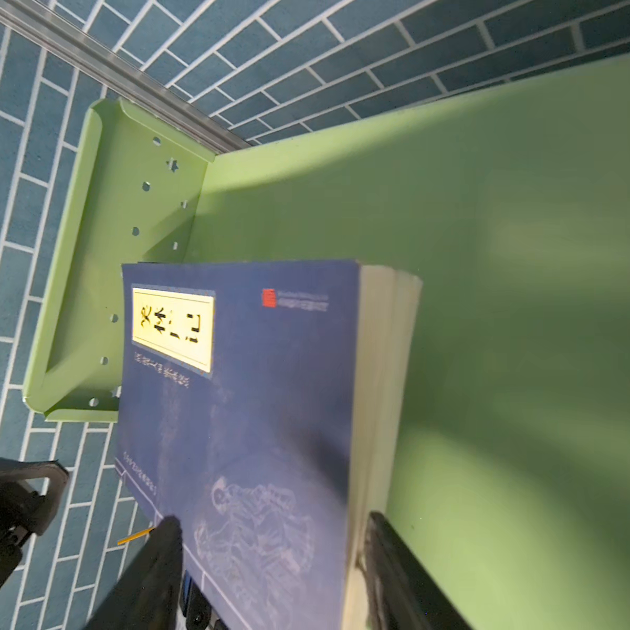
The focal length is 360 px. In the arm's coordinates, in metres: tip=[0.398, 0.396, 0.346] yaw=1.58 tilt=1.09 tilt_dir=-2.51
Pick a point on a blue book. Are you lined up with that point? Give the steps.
Blue book: pixel (263, 379)
Going straight down, the gripper lands at: (295, 527)
Offset right in the image: about -0.006 m
Offset up in the image: about 0.041 m
Image right, in the arm's axes = (cos(yaw), sin(yaw)) = (cos(1.58), sin(1.58)) = (-0.009, 1.000)
Image up, in the arm's axes = (-sin(yaw), cos(yaw)) = (-1.000, -0.009)
Move = offset right * image right + offset up * image up = -0.006 * (-0.009, 1.000) + 0.041 * (-1.000, -0.009) = (-0.041, -0.006) m
Goal = tip + move = (0.398, 0.396) + (-0.041, -0.006) = (0.357, 0.390) m
Distance to move = sqrt((-0.041)^2 + (-0.006)^2) = 0.041 m
Lined up (within 0.02 m)? 0.041 >= 0.02, so no
